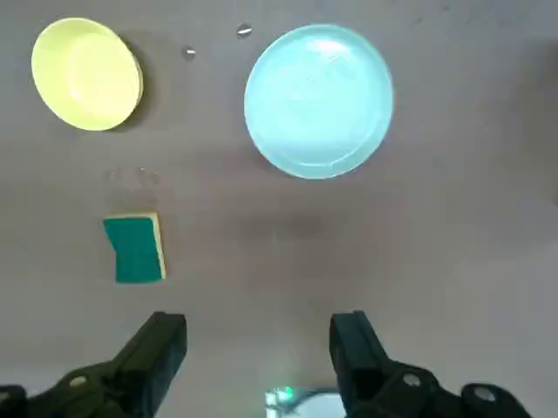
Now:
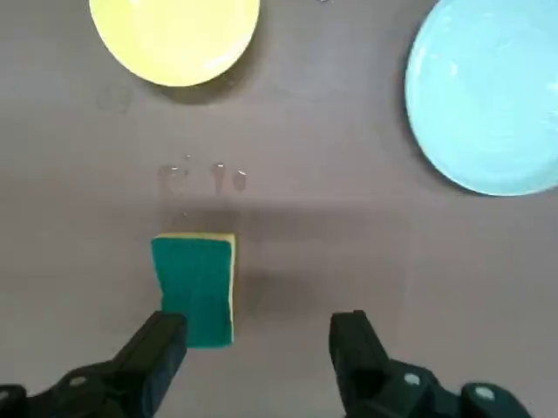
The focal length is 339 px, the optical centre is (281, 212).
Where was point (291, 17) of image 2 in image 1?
[170, 71]
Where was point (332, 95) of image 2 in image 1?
[205, 119]
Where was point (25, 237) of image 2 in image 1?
[25, 223]
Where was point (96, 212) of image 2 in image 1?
[67, 204]
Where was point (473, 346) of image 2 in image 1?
[322, 270]
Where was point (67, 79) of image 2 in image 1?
[32, 122]
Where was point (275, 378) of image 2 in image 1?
[199, 298]
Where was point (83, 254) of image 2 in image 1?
[64, 231]
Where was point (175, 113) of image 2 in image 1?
[106, 138]
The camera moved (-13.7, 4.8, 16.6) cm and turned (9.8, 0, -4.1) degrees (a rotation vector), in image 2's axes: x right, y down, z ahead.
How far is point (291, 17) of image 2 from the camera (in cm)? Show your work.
In image 1: (170, 71)
Lens distortion: small
Corrected for the turn = (170, 71) rotated by (-9.8, 0, 4.1) degrees = (184, 128)
Shift in y = 128 - 17 = 111 px
Pixels from centre = 128 - 212 = -84 px
Depth = (focal length × move down - pixels from centre × move ahead) / shift = (339 × 4.8 - (-84) × 16.6) / 111 = (1627.2 - (-1394.4)) / 111 = 3021.6 / 111 = 27.2 cm
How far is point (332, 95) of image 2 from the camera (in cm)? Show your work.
In image 1: (205, 119)
Lens distortion: small
Corrected for the turn = (205, 119) rotated by (-9.8, 0, 4.1) degrees = (212, 174)
Shift in x = 212 - 332 = -120 px
Pixels from centre = 212 - 281 = -69 px
Depth = (focal length × move right - pixels from centre × move ahead) / shift = (339 × (-13.7) - (-69) × 16.6) / (-120) = (-4644.3 - (-1145.4)) / (-120) = -3498.9 / (-120) = 29.2 cm
